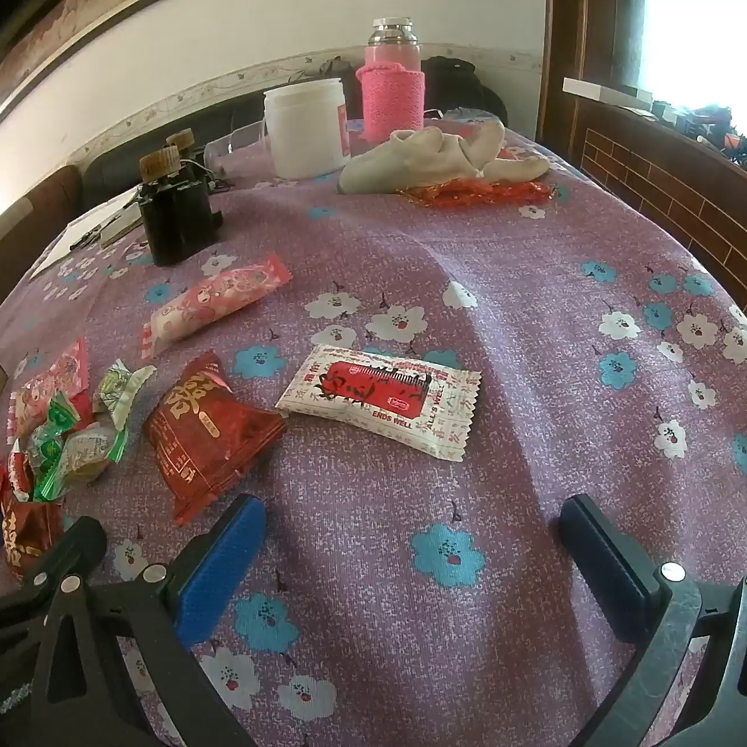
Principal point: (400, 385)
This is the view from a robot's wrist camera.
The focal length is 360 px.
pos of the small red candy packet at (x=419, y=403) relative to cam, x right, y down, z forward, in mm
[3, 3, 126]
